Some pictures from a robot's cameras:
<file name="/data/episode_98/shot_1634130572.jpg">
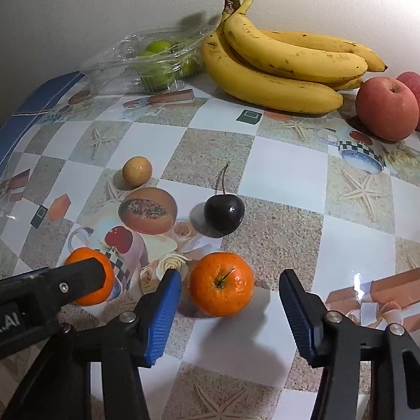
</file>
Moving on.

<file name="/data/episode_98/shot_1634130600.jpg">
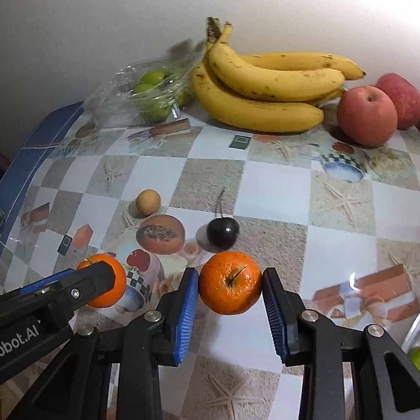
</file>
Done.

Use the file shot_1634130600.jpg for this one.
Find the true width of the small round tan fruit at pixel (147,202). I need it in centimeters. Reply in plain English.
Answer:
2.5 cm, roughly.
